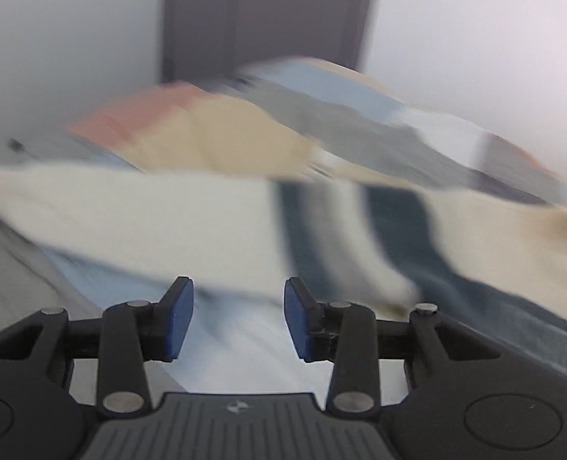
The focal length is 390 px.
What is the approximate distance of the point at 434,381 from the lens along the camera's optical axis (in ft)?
0.222

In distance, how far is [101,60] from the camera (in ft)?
4.623

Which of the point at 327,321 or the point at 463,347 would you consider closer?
the point at 463,347

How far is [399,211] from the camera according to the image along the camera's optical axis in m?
0.423

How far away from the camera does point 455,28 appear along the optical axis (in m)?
0.977

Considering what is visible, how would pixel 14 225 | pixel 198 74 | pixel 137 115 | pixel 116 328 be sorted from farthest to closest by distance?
pixel 198 74 > pixel 137 115 > pixel 14 225 > pixel 116 328

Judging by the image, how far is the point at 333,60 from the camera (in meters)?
1.262

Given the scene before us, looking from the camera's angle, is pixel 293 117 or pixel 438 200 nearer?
pixel 438 200

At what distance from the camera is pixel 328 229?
14.92 inches

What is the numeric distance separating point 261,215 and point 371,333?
295 mm

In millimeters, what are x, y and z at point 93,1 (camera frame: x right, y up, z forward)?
(-739, 902, 1218)

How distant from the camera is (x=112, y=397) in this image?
6.1 cm

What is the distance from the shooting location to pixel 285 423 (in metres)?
0.058

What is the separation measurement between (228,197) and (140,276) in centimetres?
12.3

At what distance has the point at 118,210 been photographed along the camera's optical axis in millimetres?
371

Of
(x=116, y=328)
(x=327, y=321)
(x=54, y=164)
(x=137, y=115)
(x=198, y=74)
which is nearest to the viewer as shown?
(x=116, y=328)

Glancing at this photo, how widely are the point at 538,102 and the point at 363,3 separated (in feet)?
2.093

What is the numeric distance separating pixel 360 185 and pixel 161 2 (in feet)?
5.086

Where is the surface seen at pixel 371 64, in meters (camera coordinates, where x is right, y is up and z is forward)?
(0.302, 0.542, 1.195)

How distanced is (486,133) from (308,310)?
745 mm

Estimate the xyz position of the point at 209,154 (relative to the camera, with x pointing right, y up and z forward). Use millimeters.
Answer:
(-96, 99, 498)

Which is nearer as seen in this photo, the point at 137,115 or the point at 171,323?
the point at 171,323

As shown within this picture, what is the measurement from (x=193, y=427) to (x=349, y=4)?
1331 millimetres
